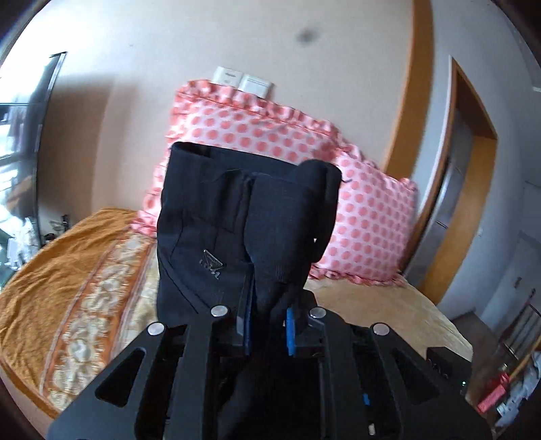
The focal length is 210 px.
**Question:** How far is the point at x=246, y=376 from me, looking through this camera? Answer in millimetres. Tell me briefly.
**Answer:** Maybe 78 millimetres.

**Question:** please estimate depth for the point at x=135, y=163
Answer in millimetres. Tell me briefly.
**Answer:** Roughly 551 millimetres.

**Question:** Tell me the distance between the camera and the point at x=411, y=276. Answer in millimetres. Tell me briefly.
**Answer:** The depth is 1467 millimetres.

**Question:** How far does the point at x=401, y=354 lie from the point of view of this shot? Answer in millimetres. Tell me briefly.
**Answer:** Around 50 millimetres.

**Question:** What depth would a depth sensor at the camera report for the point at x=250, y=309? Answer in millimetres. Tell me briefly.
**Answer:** I'd estimate 83 millimetres.

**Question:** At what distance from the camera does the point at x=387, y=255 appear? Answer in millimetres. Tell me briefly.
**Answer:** Depth: 628 millimetres.

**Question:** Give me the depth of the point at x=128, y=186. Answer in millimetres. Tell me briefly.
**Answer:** The camera is 569 millimetres from the point at x=128, y=186.

